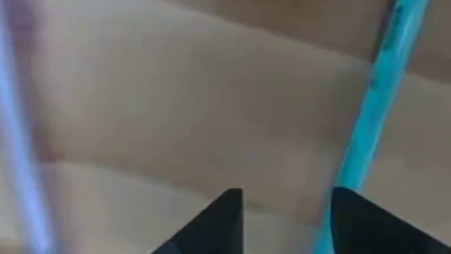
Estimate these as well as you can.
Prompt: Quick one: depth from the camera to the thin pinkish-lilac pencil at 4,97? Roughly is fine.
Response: approximately 0.12 m

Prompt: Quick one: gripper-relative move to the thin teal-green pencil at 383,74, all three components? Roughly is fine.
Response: right by 0.03 m, up by 0.03 m, forward by 0.01 m

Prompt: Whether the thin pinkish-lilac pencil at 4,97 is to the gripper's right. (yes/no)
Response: no

